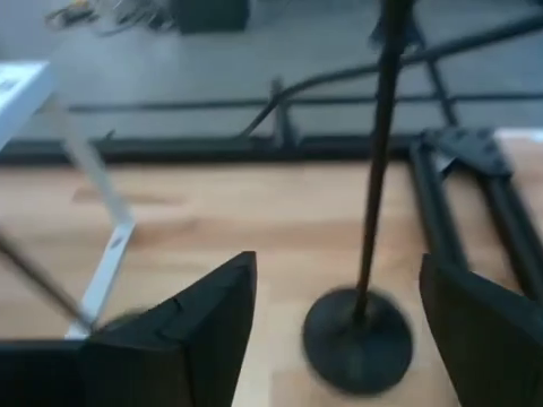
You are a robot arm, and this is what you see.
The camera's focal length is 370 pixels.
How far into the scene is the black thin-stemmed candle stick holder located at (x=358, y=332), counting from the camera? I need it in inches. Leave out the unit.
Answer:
8.8
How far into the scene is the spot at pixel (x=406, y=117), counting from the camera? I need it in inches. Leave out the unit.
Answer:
68.3
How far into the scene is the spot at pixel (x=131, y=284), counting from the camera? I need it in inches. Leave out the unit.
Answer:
10.9
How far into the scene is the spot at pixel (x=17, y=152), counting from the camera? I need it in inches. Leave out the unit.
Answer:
15.3
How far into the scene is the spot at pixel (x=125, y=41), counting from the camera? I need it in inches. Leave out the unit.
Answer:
103.7
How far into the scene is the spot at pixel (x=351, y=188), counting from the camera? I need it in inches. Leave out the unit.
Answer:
12.3
